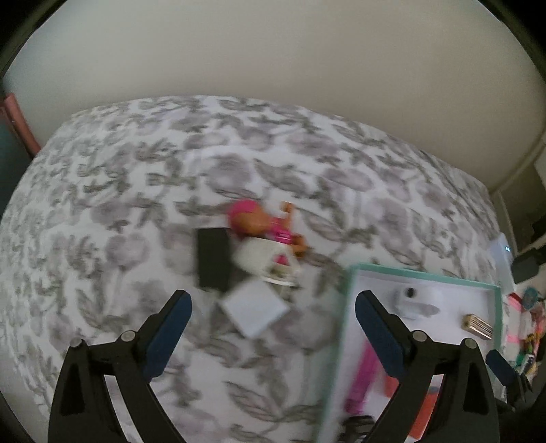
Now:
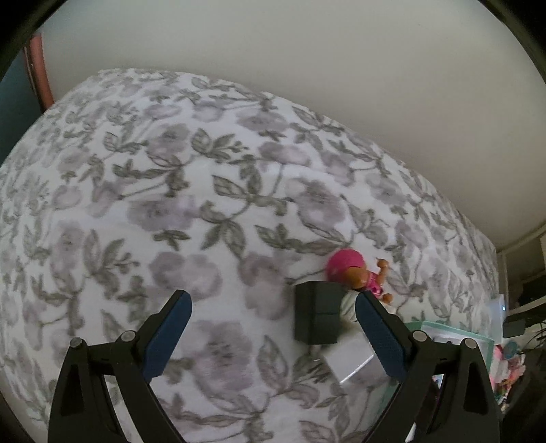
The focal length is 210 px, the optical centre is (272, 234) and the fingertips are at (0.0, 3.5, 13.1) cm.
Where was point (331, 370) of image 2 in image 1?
[234, 319]
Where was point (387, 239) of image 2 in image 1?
[305, 186]
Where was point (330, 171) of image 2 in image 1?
[246, 142]
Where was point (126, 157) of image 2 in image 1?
[91, 178]
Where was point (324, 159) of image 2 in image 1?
[241, 134]
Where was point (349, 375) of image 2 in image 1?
[257, 326]
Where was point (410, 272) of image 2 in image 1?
[346, 216]
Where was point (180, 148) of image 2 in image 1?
[126, 161]
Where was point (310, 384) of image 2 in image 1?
[227, 339]
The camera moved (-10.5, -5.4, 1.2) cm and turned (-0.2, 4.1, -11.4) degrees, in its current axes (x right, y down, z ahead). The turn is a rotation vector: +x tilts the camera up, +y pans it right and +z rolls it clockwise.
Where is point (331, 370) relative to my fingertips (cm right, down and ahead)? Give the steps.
Same point in image 1: (234, 319)
Lens distortion: too large to triangulate
Estimated depth ≈ 14.1 cm
Right of the camera ≈ 4.9 cm
Down from the camera ≈ 11.2 cm
Offset = (right, down, depth) - fingertips = (4.9, 11.2, 14.1) - (0.0, 3.5, 13.1) = (4.9, 7.7, 1.0) cm
Would the fingertips close on that exact spot? no
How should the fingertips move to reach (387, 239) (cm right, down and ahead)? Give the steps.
Same point in image 1: (305, 186)
Lens distortion: too large to triangulate
Estimated depth ≈ 22.4 cm
Right of the camera ≈ 13.7 cm
Down from the camera ≈ 0.6 cm
Offset = (right, down, depth) - fingertips = (13.7, 0.6, 22.4) - (0.0, 3.5, 13.1) = (13.7, -2.9, 9.3) cm
Would the fingertips close on that exact spot? no
